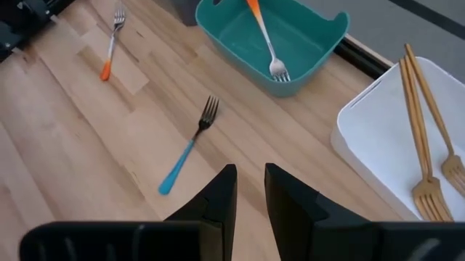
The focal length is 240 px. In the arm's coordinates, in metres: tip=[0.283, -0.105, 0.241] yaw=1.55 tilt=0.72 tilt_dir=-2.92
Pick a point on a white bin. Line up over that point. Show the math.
White bin: at (363, 138)
Where the gripper would land: (272, 199)
Offset right in the image ≈ 0.134 m
Offset up in the image ≈ 0.084 m
Image right, in the arm's axes = (cos(yaw), sin(yaw)) = (cos(1.55), sin(1.55)) = (0.021, 1.000)
Image up, in the arm's axes = (-sin(yaw), cos(yaw)) = (-1.000, 0.021)
Move = offset right × image right + offset up × image up = 0.134 × (0.021, 1.000) + 0.084 × (-1.000, 0.021) = (-0.081, 0.136) m
Target = tip + move = (0.283, -0.105) + (-0.081, 0.136) = (0.202, 0.031) m
Length of the move = √((-0.081)² + 0.136²) = 0.158 m
Lined up already (within 0.02 m)? 0.158 ≥ 0.02, so no
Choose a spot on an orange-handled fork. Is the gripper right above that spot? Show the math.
Orange-handled fork: at (265, 36)
Where the gripper would land: (272, 199)
Offset right in the image ≈ 0.004 m
Offset up in the image ≈ 0.258 m
Image right, in the arm's axes = (cos(yaw), sin(yaw)) = (cos(1.55), sin(1.55)) = (0.021, 1.000)
Image up, in the arm's axes = (-sin(yaw), cos(yaw)) = (-1.000, 0.021)
Move = offset right × image right + offset up × image up = 0.004 × (0.021, 1.000) + 0.258 × (-1.000, 0.021) = (-0.258, 0.009) m
Target = tip + move = (0.283, -0.105) + (-0.258, 0.009) = (0.025, -0.096) m
Length of the move = √((-0.258)² + 0.009²) = 0.258 m
Lined up (within 0.02 m)? 0.258 ≥ 0.02, so no
